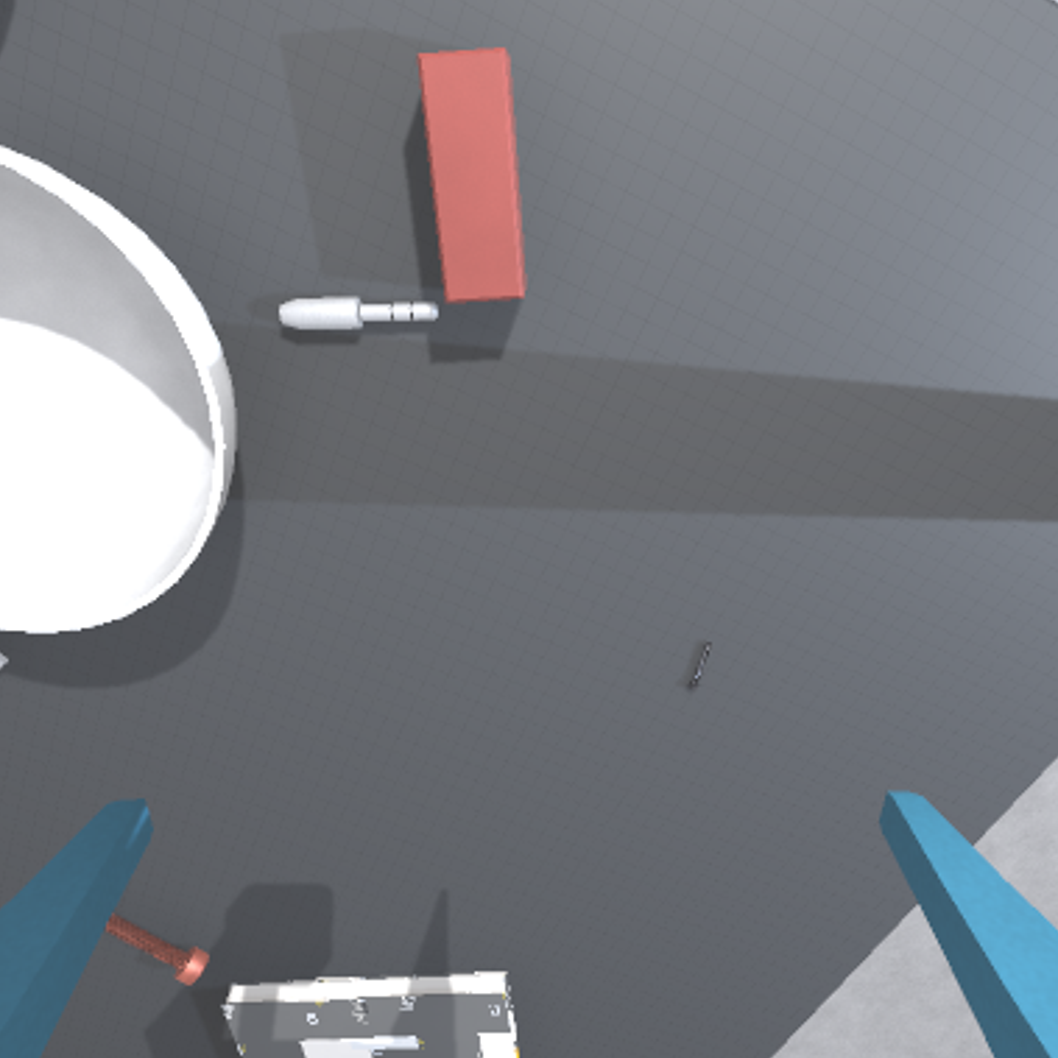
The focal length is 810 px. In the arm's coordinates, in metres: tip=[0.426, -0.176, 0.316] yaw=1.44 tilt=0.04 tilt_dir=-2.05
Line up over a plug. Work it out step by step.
Plug: pixel (350, 314)
Where the gripper would land: (547, 337)
Error right in the image ≈ -0.075 m
Error up in the image ≈ 0.009 m
Image right, in the arm's axes = (cos(yaw), sin(yaw)) = (cos(1.44), sin(1.44)) = (0.130, 0.991)
Image up, in the arm's axes = (-sin(yaw), cos(yaw)) = (-0.991, 0.130)
Move = error right × image right + error up × image up = -0.075 × (0.130, 0.991) + 0.009 × (-0.991, 0.130) = (-0.019, -0.073) m
Goal = tip + move = (0.426, -0.176) + (-0.019, -0.073) = (0.407, -0.249) m
Distance to move = √((-0.019)² + (-0.073)²) = 0.075 m
Lined up before moving (within 0.02 m)? 0.075 ≥ 0.02, so no
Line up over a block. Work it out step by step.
Block: pixel (473, 171)
Where the gripper would land: (547, 337)
Error right in the image ≈ -0.025 m
Error up in the image ≈ 0.059 m
Image right, in the arm's axes = (cos(yaw), sin(yaw)) = (cos(1.44), sin(1.44)) = (0.130, 0.991)
Image up, in the arm's axes = (-sin(yaw), cos(yaw)) = (-0.991, 0.130)
Move = error right × image right + error up × image up = -0.025 × (0.130, 0.991) + 0.059 × (-0.991, 0.130) = (-0.062, -0.017) m
Goal = tip + move = (0.426, -0.176) + (-0.062, -0.017) = (0.364, -0.193) m
Distance to move = √((-0.062)² + (-0.017)²) = 0.064 m
Lined up before moving (within 0.02 m)? 0.064 ≥ 0.02, so no
